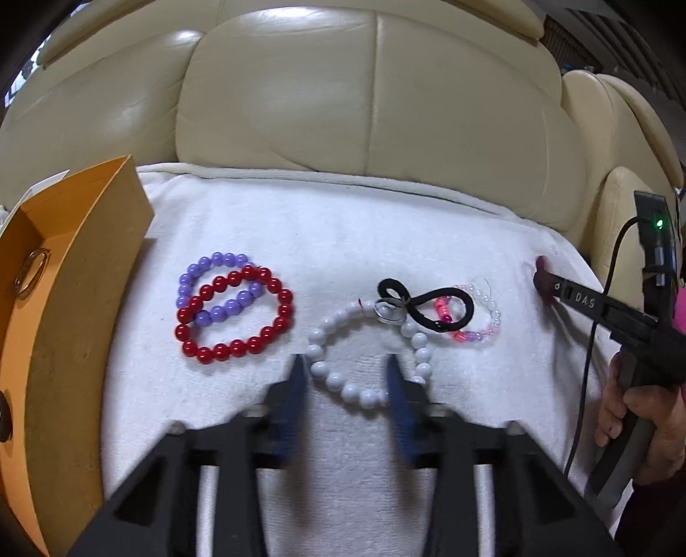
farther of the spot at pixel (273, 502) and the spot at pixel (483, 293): spot at pixel (483, 293)
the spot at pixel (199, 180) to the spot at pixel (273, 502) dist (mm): 291
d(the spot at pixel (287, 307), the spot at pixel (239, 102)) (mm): 246
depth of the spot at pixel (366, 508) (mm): 94
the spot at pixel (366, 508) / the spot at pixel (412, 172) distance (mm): 296
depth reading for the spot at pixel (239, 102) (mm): 218
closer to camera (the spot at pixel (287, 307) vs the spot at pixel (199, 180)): spot at pixel (287, 307)
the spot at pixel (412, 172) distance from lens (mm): 261
